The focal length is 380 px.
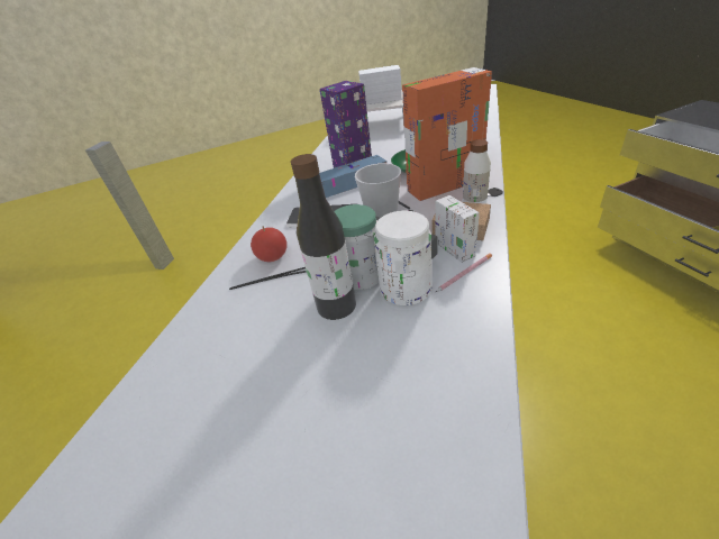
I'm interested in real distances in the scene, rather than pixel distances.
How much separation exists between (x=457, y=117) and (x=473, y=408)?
0.53m

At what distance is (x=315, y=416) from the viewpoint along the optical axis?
0.43 meters

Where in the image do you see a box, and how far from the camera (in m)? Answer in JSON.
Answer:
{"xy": [443, 128], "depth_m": 0.705}

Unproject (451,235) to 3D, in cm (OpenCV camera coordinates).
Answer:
(14.7, -5.5, 60.4)

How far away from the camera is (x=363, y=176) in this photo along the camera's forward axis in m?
0.73

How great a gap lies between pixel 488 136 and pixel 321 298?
2.411 ft

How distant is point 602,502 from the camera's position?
1061mm

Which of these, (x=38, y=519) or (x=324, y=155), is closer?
(x=38, y=519)

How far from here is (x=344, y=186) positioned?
84.7 centimetres

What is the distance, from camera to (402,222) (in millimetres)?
501

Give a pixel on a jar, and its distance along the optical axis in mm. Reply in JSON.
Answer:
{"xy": [360, 244], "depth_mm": 527}

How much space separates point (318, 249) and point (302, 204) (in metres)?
0.06

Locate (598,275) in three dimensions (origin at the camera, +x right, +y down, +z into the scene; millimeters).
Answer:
(1117, 29, 1757)

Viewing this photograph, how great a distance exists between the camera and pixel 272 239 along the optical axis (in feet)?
2.10

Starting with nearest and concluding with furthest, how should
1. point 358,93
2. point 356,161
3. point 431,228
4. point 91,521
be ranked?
1. point 91,521
2. point 431,228
3. point 358,93
4. point 356,161

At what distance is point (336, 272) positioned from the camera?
1.619ft

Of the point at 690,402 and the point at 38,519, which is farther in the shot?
the point at 690,402

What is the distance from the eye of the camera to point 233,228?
2.52m

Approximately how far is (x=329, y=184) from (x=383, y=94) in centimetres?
42.6
